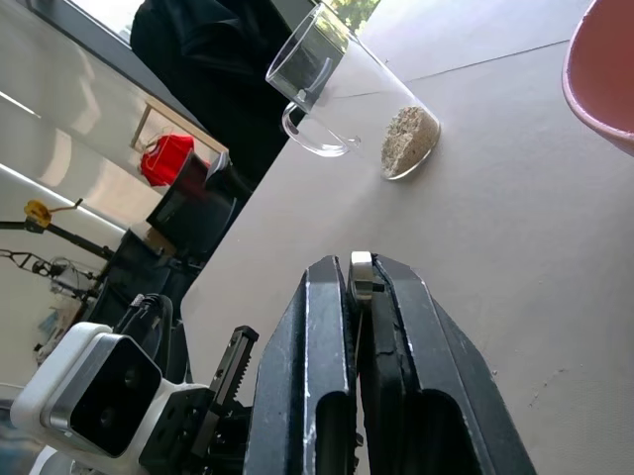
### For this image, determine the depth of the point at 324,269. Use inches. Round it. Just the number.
3

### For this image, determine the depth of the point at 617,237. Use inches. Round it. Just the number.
6

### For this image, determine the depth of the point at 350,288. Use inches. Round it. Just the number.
3

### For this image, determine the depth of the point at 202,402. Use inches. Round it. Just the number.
8

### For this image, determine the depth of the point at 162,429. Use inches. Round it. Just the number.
7

